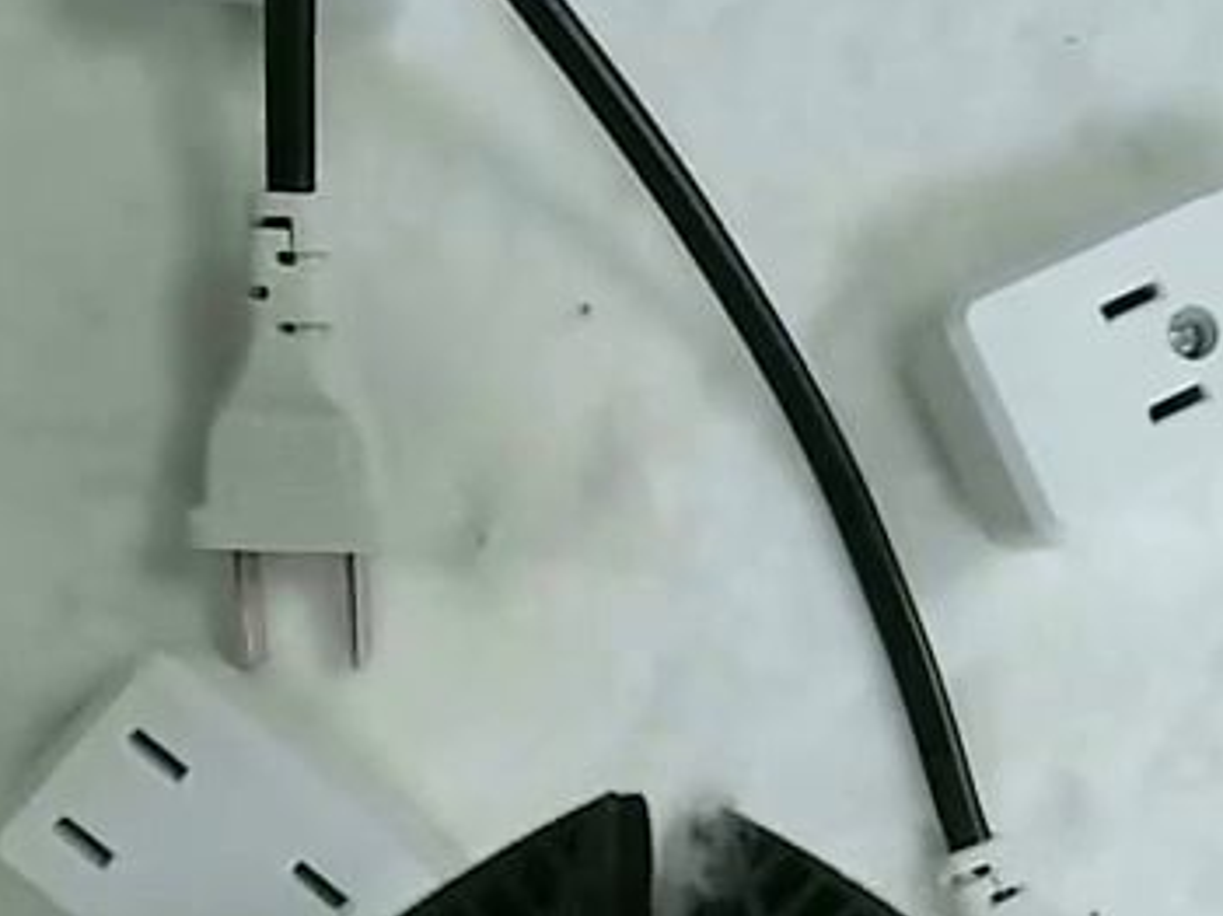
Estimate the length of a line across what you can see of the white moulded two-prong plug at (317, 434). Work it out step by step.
Physical size ≈ 1.8 cm
Endpoints: (214, 421), (380, 443)
Apparent size = √((380 − 214)² + (443 − 421)²) = 167 px
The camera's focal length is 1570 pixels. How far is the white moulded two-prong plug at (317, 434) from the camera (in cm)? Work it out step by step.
Depth = focal length × physical size ÷ apparent size = 1570 × 1.8 ÷ 167 = 16.9 cm
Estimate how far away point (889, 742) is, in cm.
18.8
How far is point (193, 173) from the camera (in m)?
0.183
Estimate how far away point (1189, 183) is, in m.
0.189
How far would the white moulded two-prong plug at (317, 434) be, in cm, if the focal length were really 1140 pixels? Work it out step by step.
Depth = focal length × physical size ÷ apparent size = 1140 × 1.8 ÷ 167 = 12.3 cm
